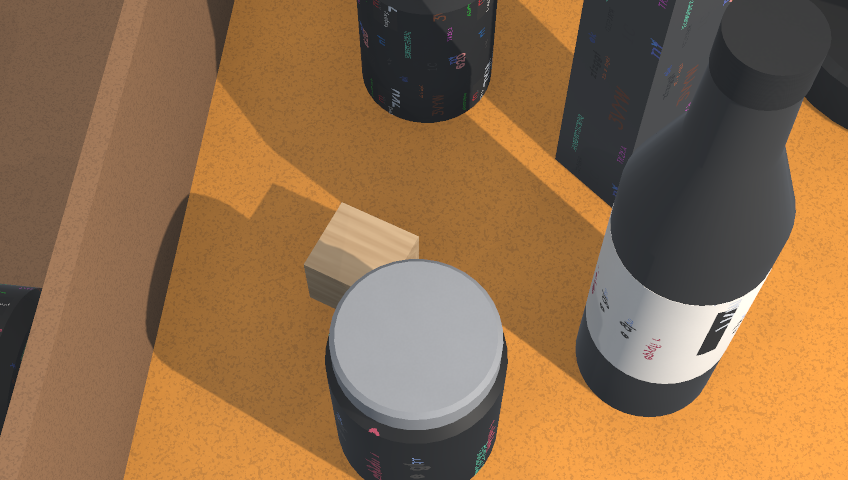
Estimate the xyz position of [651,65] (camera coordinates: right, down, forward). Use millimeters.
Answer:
(88, -67, 476)

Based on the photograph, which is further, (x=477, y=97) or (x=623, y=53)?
(x=477, y=97)

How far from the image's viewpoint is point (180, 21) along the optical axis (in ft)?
1.751

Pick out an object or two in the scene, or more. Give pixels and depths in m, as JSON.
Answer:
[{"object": "bottle", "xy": [701, 215], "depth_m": 0.391}]

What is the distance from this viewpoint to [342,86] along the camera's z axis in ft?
1.997

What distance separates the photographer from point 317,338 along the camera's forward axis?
0.546m

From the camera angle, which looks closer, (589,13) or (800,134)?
(589,13)

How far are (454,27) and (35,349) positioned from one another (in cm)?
22.4

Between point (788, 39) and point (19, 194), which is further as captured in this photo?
point (19, 194)

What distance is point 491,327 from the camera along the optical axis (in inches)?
17.43

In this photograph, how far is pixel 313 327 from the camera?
549mm

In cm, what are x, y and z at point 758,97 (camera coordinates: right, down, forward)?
(9.3, -4.0, 34.1)

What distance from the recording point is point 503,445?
52.3 centimetres

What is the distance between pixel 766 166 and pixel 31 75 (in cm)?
38.3

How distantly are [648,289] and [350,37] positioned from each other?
0.254m

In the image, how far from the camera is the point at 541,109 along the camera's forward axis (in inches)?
23.71

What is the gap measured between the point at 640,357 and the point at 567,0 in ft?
0.756

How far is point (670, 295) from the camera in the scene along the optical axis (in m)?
0.425
